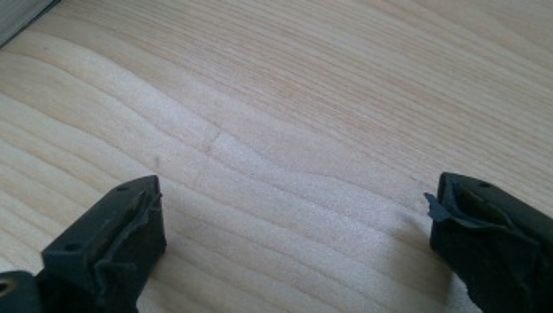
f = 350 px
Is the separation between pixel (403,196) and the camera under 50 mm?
Nope.
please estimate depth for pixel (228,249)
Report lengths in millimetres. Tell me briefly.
Roughly 107 mm from the viewpoint.
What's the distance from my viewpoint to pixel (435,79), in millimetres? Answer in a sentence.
The depth is 144 mm.
